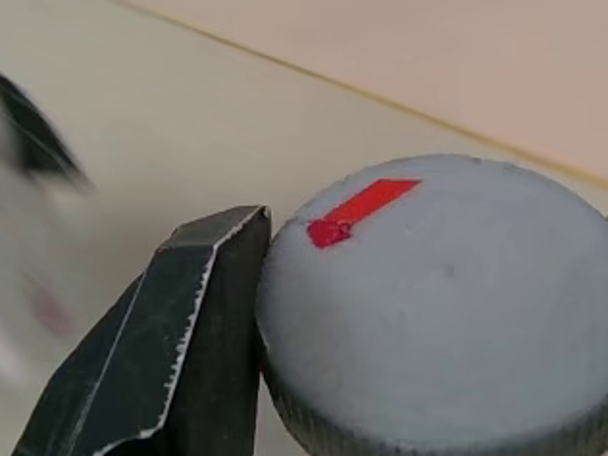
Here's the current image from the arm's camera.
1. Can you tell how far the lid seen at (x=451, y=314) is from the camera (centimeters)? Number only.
8.4
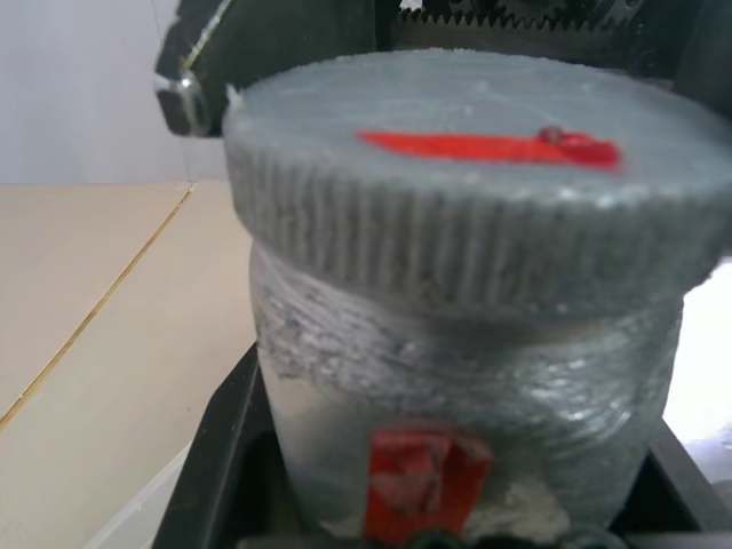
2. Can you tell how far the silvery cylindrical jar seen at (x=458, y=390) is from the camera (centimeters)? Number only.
5.4
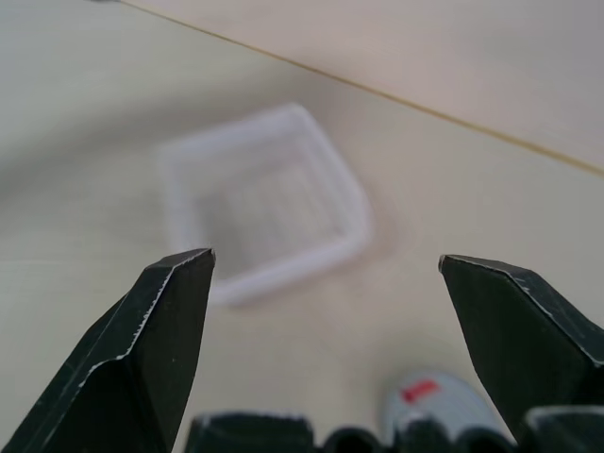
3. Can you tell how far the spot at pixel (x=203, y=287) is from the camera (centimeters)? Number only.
9.5
